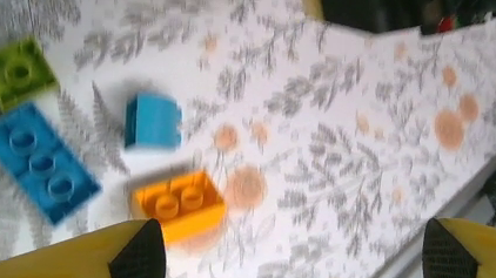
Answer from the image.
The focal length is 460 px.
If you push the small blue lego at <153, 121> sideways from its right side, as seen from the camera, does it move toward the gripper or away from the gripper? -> away from the gripper
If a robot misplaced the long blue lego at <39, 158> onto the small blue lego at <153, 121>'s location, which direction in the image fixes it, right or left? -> left
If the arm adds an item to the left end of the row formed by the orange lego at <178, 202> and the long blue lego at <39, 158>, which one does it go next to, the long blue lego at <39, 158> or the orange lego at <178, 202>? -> the long blue lego
